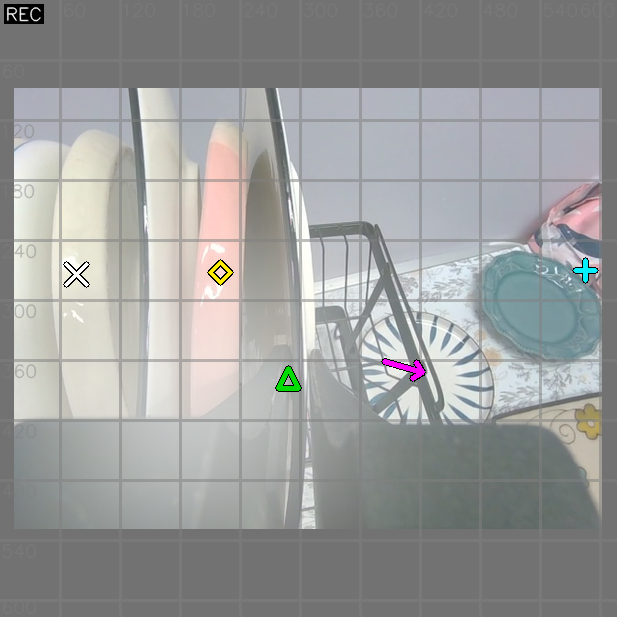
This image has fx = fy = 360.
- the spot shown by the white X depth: 0.137 meters
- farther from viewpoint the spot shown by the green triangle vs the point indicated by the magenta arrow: the point indicated by the magenta arrow
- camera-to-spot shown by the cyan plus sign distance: 0.613 meters
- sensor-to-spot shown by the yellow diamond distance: 0.120 meters
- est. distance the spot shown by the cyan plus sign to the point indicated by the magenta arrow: 0.533 meters
